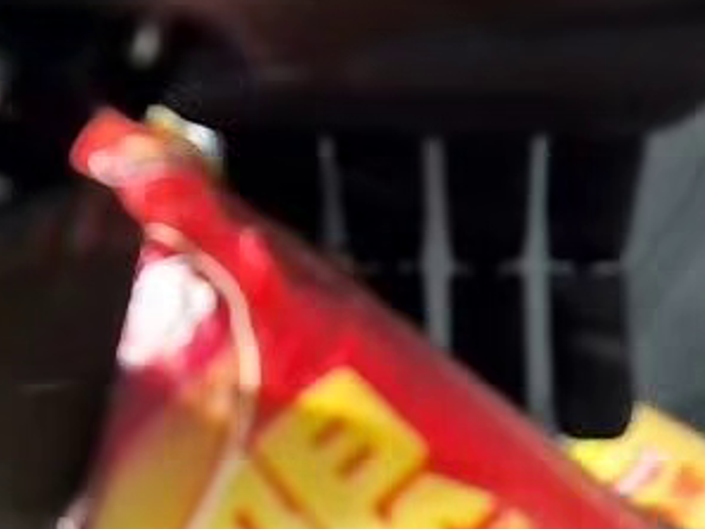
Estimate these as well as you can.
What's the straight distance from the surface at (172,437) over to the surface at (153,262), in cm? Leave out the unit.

2.1

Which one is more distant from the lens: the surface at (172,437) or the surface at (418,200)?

surface at (418,200)

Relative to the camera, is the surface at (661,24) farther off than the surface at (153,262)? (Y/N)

N

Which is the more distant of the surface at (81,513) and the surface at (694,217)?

surface at (694,217)

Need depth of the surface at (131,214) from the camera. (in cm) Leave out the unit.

7.6

